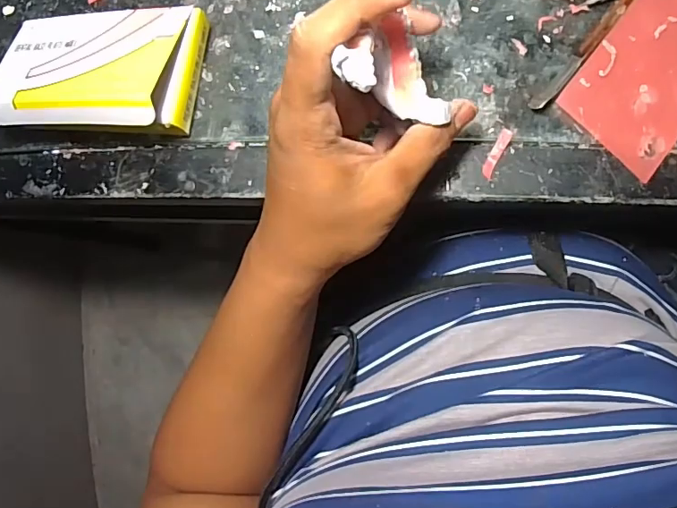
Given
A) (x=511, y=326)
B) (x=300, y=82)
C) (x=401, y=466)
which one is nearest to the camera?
(x=300, y=82)

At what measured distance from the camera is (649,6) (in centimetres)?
28.2

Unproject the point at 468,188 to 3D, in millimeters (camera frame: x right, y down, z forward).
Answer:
(76, -38, 313)

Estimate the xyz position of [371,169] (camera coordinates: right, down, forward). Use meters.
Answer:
(0.015, -0.040, 0.259)

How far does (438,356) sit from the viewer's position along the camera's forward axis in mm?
312

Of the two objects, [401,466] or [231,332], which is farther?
[231,332]

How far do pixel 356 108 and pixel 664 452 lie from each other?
246mm

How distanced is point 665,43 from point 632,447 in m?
0.243

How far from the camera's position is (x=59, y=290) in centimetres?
115.9

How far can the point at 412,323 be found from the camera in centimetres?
34.0

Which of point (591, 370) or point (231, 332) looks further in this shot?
point (231, 332)

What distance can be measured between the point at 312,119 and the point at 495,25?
0.518 feet

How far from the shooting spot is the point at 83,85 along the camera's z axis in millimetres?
303

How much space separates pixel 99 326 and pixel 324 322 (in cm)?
92.8

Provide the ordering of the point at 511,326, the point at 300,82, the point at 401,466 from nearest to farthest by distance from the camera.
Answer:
the point at 300,82 < the point at 401,466 < the point at 511,326

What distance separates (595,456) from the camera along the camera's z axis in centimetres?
24.6

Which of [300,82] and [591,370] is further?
[591,370]

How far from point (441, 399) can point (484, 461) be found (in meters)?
0.046

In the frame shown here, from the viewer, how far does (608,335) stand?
0.288 metres

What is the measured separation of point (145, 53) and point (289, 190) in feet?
0.455

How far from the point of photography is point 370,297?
0.391 metres

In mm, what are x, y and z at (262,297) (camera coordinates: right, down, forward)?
(-42, 24, 300)

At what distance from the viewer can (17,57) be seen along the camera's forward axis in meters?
0.322
